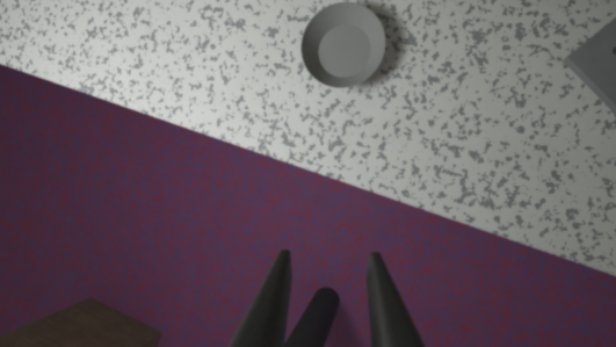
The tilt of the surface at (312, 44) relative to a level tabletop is 48 degrees.
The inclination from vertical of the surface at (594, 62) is 90 degrees.
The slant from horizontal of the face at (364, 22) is 48 degrees.
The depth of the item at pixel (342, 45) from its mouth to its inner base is 2 centimeters.
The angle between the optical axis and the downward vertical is 14 degrees.
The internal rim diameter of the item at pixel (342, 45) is 9 centimeters.
